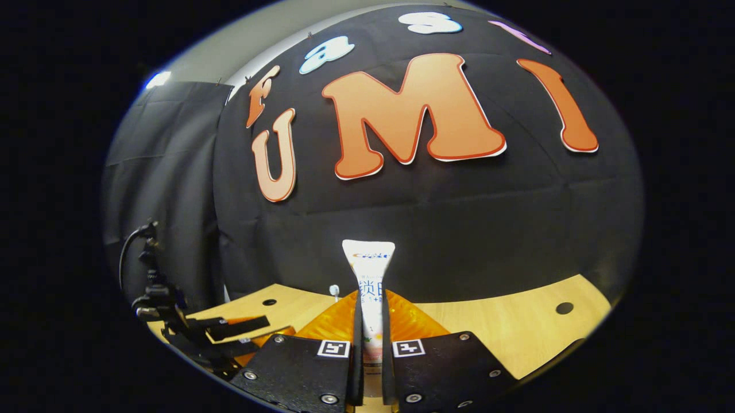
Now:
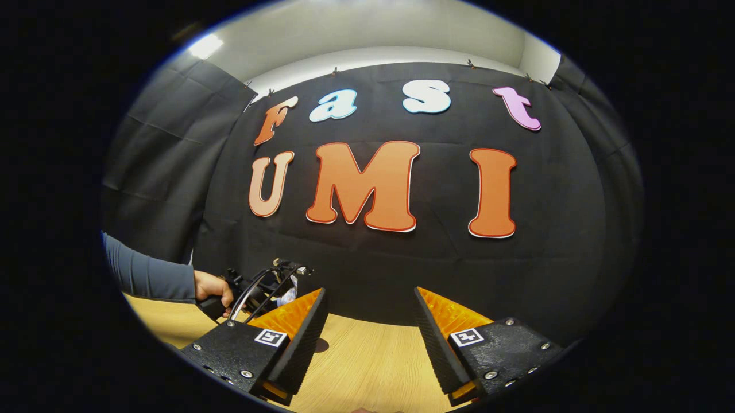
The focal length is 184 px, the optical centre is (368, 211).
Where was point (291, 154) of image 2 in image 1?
[291, 110]
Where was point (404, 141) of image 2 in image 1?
[438, 53]
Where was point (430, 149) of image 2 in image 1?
[473, 58]
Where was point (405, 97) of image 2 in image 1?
[408, 25]
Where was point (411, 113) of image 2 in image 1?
[425, 34]
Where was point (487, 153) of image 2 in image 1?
[532, 63]
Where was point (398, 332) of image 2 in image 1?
[503, 305]
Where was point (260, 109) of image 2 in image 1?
[242, 95]
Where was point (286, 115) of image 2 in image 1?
[272, 84]
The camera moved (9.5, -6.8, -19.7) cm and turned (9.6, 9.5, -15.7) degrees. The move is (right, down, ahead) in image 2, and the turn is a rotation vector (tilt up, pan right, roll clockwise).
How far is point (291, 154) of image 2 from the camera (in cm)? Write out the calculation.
In image 1: (291, 110)
Lens distortion: too large to triangulate
Estimated depth ≈ 67.4 cm
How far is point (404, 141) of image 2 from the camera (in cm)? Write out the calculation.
In image 1: (438, 53)
Lens distortion: too large to triangulate
Estimated depth ≈ 52.7 cm
